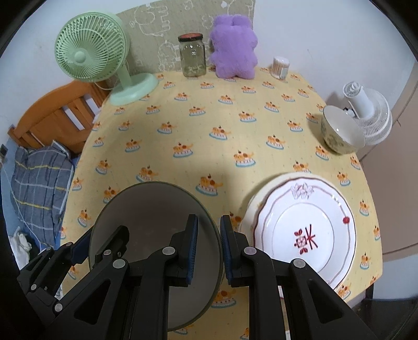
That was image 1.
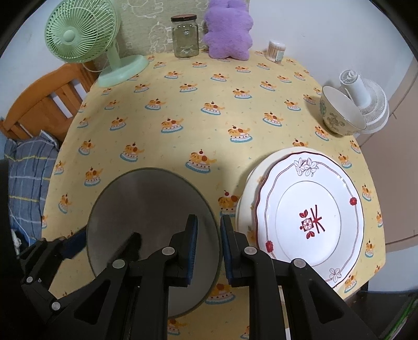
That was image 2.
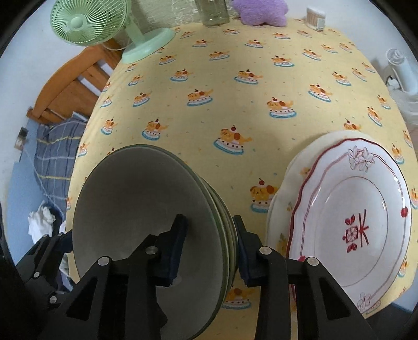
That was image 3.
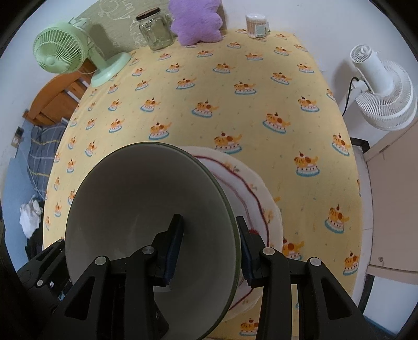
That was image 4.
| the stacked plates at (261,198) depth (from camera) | 14.9 cm |
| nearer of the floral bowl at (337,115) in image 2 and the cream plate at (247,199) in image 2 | the cream plate |
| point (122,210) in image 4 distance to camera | 11.8 cm |
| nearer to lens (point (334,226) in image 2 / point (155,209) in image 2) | point (155,209) in image 2 |
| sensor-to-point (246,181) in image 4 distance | 15.6 cm |
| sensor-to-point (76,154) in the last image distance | 28.9 cm |
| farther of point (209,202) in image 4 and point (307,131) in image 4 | point (307,131) in image 4 |
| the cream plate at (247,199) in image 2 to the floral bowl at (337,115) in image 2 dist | 23.9 cm |
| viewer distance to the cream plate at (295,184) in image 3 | 11.6 cm |
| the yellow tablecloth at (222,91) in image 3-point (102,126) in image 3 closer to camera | the yellow tablecloth at (222,91) in image 3 |
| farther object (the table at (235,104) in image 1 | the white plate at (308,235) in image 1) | the table |
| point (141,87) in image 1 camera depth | 39.2 cm |
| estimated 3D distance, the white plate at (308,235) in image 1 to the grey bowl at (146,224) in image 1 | 21.6 cm |
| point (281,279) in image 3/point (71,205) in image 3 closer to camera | point (281,279) in image 3 |
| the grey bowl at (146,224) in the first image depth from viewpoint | 14.2 cm |
